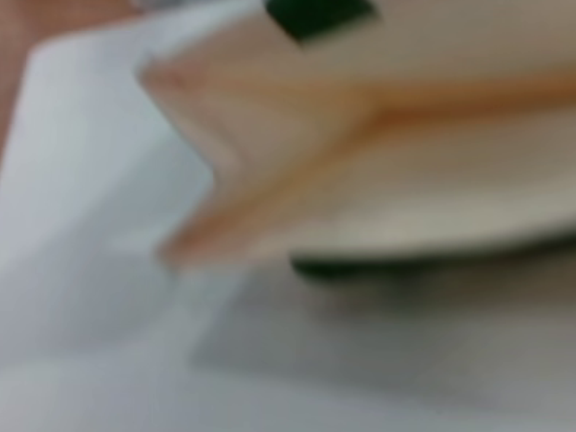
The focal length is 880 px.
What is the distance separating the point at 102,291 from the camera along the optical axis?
19.75 inches

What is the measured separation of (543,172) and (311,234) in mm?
110

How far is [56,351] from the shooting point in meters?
0.468

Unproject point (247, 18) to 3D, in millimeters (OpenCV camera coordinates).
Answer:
(-18, -88, 391)

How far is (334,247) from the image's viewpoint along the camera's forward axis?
1.270 feet

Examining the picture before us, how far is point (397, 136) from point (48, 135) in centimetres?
32.4

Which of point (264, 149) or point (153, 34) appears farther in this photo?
point (153, 34)

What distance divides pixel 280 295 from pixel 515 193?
0.457ft

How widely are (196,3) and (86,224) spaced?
395 mm

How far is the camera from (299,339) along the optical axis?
43.4 centimetres

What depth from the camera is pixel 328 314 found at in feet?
1.457

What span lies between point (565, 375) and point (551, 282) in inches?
2.41

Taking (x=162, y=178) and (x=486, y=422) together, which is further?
(x=162, y=178)

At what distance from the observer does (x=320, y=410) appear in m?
0.394

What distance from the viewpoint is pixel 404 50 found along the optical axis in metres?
0.424

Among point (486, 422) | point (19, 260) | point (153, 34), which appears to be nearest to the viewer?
point (486, 422)

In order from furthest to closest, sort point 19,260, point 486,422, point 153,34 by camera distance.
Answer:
point 153,34 → point 19,260 → point 486,422

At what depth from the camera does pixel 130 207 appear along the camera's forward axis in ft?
1.865

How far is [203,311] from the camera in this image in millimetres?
468

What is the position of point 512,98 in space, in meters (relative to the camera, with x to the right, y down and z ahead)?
(0.118, -0.062, 0.458)

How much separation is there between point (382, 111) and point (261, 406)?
169mm

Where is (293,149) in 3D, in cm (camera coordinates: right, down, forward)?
(0.3, -3.4, 45.1)

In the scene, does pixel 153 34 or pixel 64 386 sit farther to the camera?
pixel 153 34
